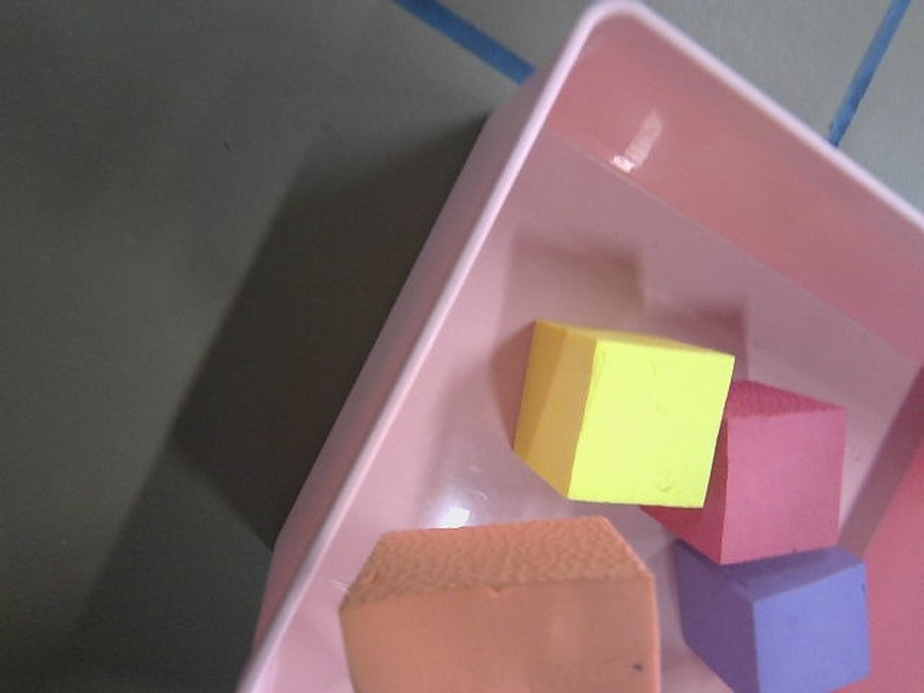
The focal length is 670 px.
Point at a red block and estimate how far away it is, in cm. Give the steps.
Location: (771, 506)
Opposite edges: (715, 560), (826, 403)
Apparent size = sqrt((826 - 715)^2 + (560 - 403)^2) = 192 px
Real size: about 8.2 cm
Distance from the camera = focal length * real size / apparent size = 670 * 8.2 / 192 = 28.6 cm
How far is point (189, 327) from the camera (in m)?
0.264
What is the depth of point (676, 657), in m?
0.355
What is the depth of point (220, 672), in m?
0.290
